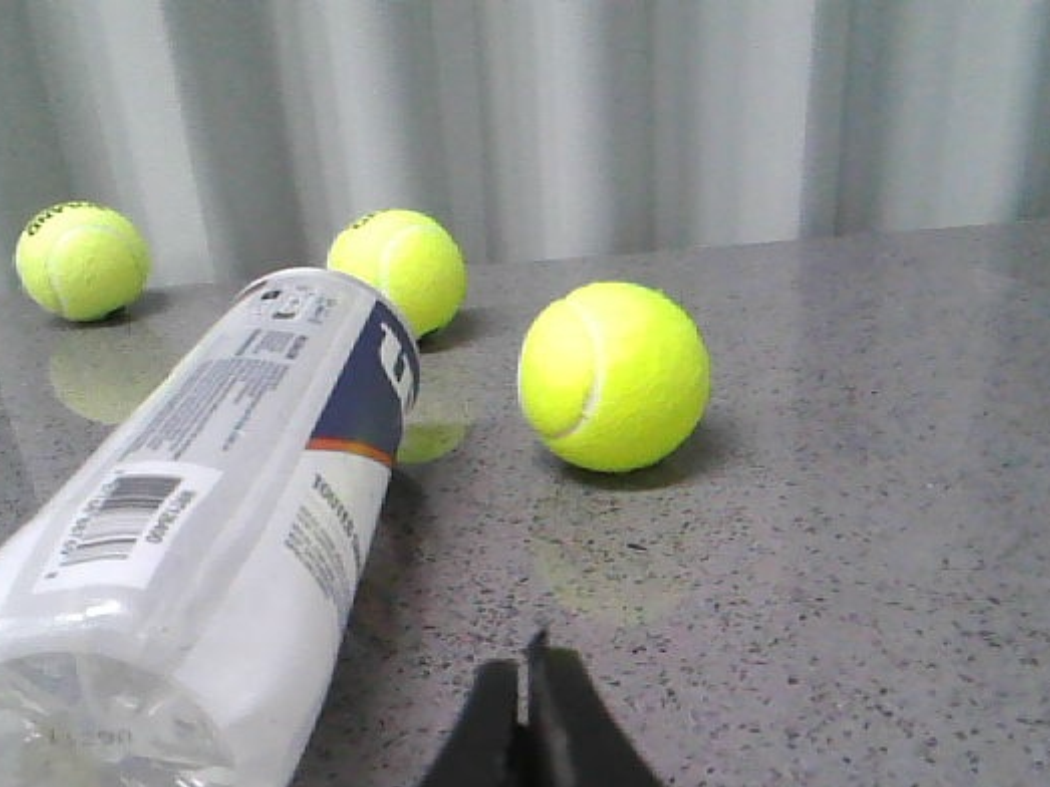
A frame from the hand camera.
Q1. How much distance separates the camera from the tennis can in cm?
A1. About 19.6 centimeters.

Q2. need width of the ball
Answer in cm.
A2. My estimate is 6.5 centimeters.

